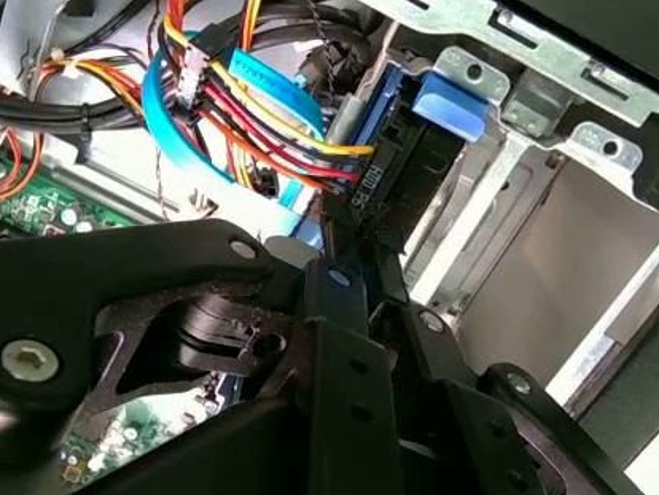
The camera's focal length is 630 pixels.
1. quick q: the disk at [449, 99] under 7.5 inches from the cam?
Yes.
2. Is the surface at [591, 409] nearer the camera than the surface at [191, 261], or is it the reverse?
The surface at [191, 261].
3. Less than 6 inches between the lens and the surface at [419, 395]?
Yes.
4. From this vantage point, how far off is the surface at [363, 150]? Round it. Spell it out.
Six inches.
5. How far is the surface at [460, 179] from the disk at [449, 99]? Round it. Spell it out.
One inch.
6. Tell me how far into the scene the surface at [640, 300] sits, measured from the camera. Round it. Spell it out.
Six inches.
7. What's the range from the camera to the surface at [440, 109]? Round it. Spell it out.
Six inches.
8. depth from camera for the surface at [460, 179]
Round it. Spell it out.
Six inches.
